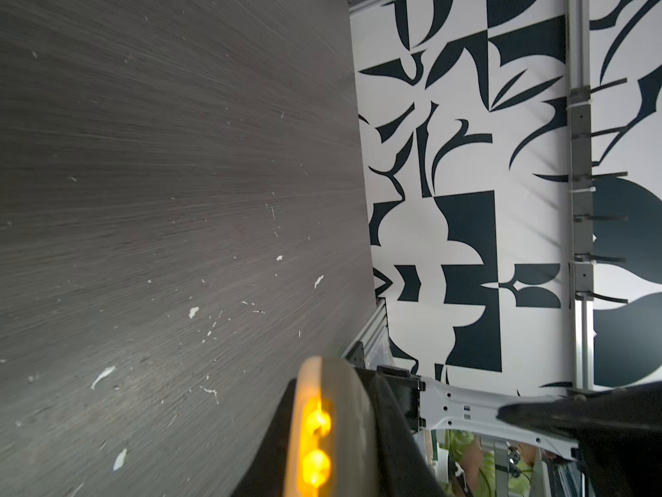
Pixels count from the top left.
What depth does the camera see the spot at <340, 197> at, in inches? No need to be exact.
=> Maybe 22 inches.
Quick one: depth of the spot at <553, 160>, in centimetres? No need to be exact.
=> Depth: 57 centimetres.
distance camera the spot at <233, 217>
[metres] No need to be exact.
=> I'd say 0.31 metres.
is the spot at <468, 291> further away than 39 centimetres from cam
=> Yes.
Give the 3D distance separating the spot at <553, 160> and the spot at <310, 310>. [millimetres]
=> The distance is about 581 millimetres.
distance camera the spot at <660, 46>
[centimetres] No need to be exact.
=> Roughly 48 centimetres from the viewpoint.
